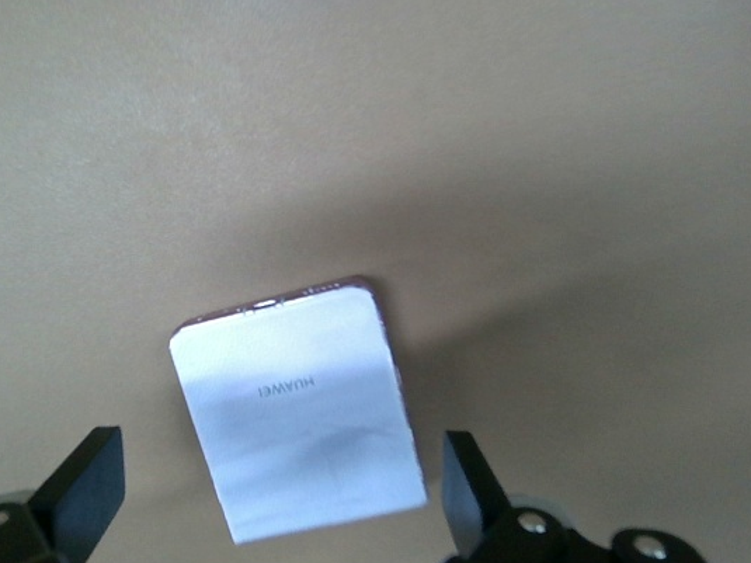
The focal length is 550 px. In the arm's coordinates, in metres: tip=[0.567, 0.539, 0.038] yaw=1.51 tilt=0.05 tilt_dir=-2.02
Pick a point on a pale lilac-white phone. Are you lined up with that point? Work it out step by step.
Pale lilac-white phone: at (298, 412)
Where the gripper would land: (294, 412)
Error right in the picture ≈ 0.001 m
Error up in the picture ≈ 0.000 m
Picture right, in the arm's axes = (cos(yaw), sin(yaw)) = (cos(1.51), sin(1.51)) = (0.061, 0.998)
Picture up, in the arm's axes = (-sin(yaw), cos(yaw)) = (-0.998, 0.061)
Move = error right * picture right + error up * picture up = 0.001 * (0.061, 0.998) + 0.000 * (-0.998, 0.061) = (0.000, 0.001) m
Goal = tip + move = (0.567, 0.539) + (0.000, 0.001) = (0.567, 0.540) m
Distance to move = sqrt(0.000^2 + 0.001^2) = 0.001 m
Lined up (within 0.02 m)? 0.001 < 0.02, so yes
